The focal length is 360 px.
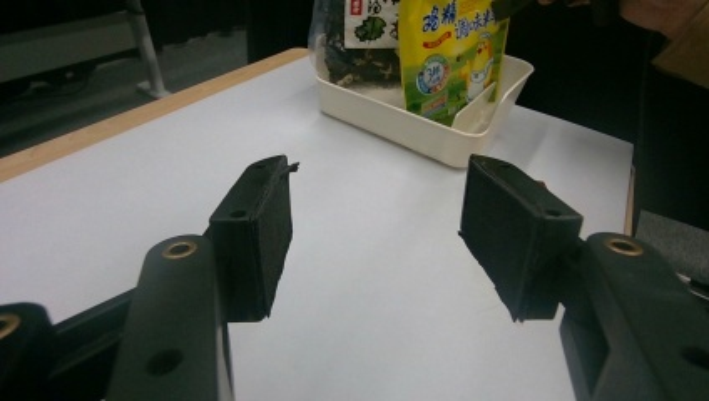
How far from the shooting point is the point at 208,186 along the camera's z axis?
0.353 meters

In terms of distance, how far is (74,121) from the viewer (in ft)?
5.190

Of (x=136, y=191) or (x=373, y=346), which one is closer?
(x=373, y=346)

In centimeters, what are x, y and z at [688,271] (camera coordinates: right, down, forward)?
(117.7, 25.0, 127.2)

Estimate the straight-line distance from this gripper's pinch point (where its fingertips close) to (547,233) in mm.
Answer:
49

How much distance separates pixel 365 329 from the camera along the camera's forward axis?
25.5cm

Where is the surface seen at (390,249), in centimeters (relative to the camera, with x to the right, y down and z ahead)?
(3.1, 4.2, 31.3)

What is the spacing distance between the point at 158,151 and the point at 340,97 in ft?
0.697

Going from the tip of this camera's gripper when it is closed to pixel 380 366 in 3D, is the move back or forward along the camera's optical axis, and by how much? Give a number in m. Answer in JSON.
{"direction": "forward", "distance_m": 0.129}

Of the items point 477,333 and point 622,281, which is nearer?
point 622,281

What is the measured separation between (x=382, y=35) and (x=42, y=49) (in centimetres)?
161.3

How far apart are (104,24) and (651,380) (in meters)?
1.976

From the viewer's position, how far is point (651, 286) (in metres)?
0.061

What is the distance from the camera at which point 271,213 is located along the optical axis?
90mm

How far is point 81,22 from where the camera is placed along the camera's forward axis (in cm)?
146.4

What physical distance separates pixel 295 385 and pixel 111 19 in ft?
6.096

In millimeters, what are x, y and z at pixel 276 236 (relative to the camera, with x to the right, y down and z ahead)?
(-20, 9, 93)

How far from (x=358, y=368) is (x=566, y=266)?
0.187m

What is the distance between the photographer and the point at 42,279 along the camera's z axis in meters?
0.261

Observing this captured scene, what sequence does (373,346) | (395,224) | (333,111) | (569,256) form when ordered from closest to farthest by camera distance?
(569,256) < (373,346) < (395,224) < (333,111)

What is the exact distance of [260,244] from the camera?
7.9 cm

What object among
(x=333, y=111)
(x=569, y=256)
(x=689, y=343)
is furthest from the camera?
(x=333, y=111)

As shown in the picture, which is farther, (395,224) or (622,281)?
(395,224)

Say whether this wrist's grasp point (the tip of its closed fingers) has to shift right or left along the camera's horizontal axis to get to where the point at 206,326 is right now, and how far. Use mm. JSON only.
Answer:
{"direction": "left", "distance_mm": 27}

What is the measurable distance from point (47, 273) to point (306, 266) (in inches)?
7.46

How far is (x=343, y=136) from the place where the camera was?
443 millimetres

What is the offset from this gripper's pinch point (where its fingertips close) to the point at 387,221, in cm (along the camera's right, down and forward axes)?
(2.6, 2.4, 23.1)
